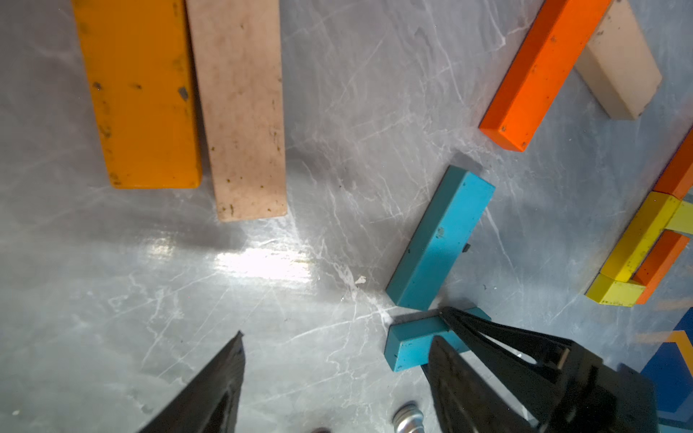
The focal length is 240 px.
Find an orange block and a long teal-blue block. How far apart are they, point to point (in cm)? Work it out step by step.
Orange block: at (566, 21), depth ~ 12.6 cm
Long teal-blue block: at (463, 194), depth ~ 14.3 cm
Offset across the image ~ 9.5 cm
Depth offset = 14.3 - 12.6 = 1.7 cm
Total distance = sqrt(offset across the image**2 + depth offset**2) = sqrt(9.5**2 + 1.7**2) = 9.7 cm
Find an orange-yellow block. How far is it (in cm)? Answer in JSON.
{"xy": [133, 35], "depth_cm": 7.5}
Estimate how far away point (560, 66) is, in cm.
13.5
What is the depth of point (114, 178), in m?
0.09
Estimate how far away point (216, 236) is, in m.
0.12
